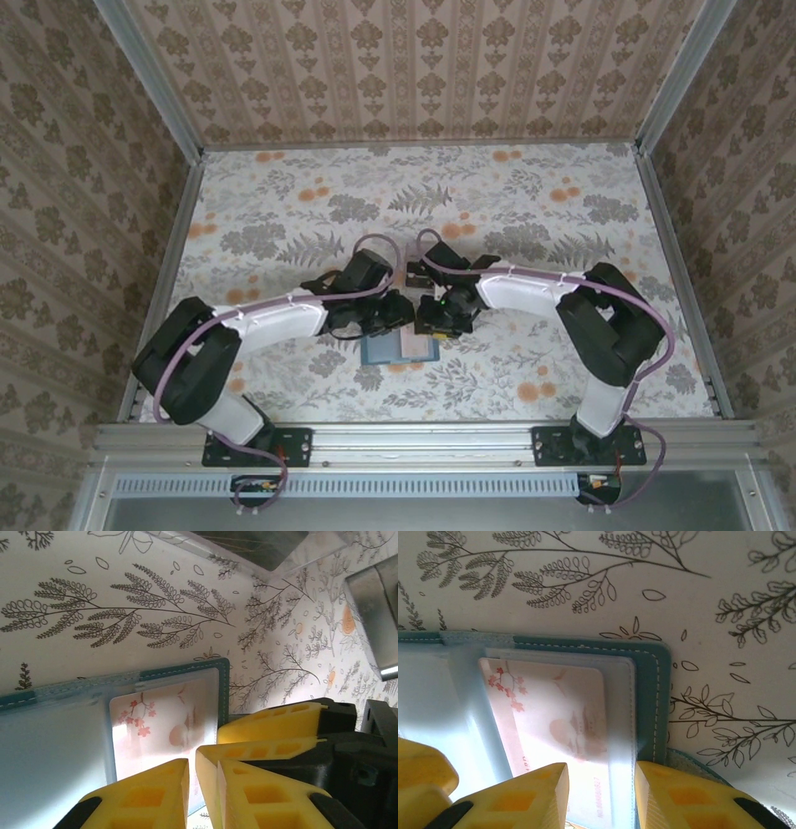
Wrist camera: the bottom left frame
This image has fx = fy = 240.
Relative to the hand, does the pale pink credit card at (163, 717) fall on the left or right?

Left

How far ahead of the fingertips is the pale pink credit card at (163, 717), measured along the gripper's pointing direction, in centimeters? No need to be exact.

Approximately 4 centimeters

